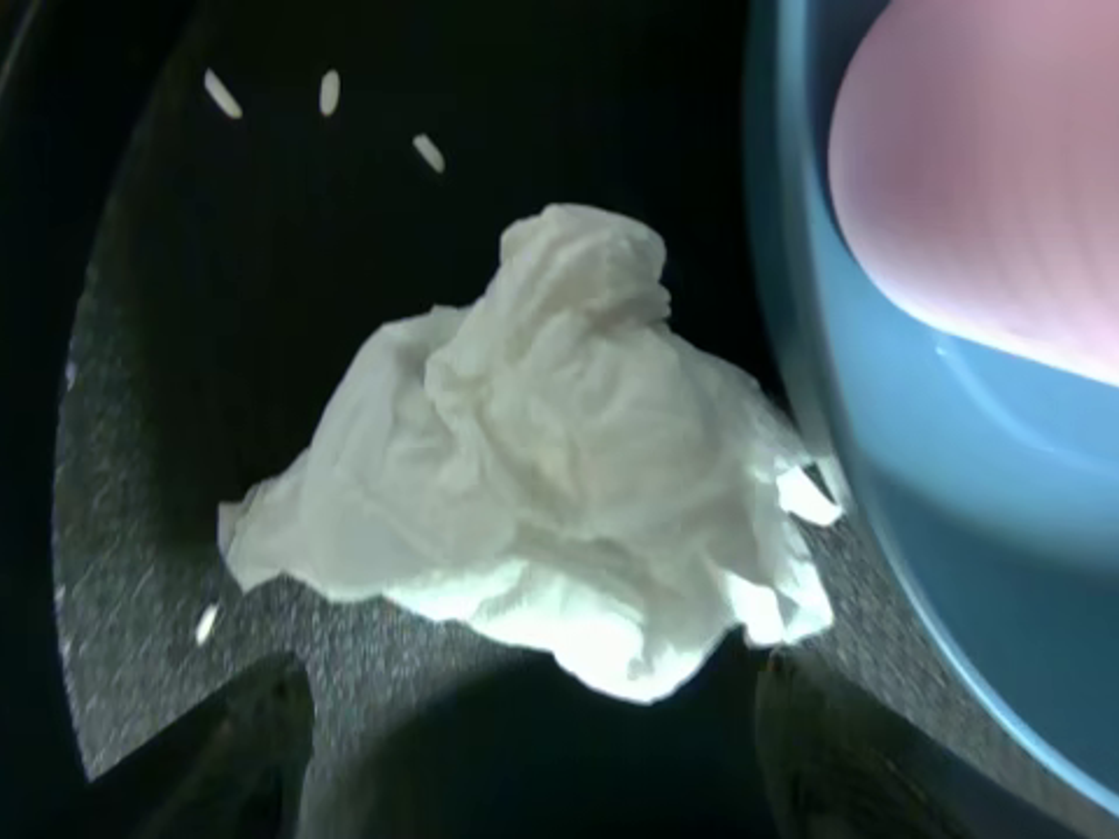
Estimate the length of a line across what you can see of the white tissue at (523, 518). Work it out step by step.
Actual span ≈ 6.5 cm
Edge pixels: (390, 324), (649, 700)
Apparent span = sqrt((649 - 390)^2 + (700 - 324)^2) = 457 px
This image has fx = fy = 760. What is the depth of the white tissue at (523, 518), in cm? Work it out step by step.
Distance = focal length * actual span / apparent span = 760 * 6.5 / 457 = 10.8 cm
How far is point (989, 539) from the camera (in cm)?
12.8
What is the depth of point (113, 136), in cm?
10.2
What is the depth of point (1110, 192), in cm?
6.1
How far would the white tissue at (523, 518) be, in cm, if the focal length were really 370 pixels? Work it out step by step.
Distance = focal length * actual span / apparent span = 370 * 6.5 / 457 = 5.3 cm
